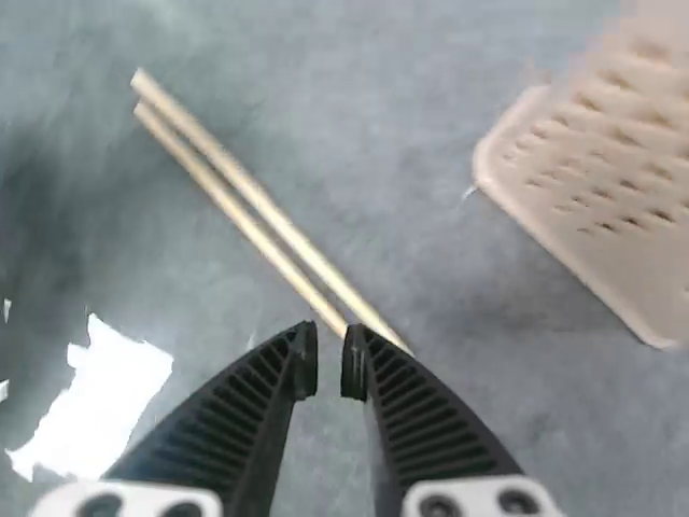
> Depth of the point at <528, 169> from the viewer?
0.208 m
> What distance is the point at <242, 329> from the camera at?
0.229 m
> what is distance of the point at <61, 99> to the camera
0.233 m
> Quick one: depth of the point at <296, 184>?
0.240 m
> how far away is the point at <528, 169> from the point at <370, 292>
0.091 m
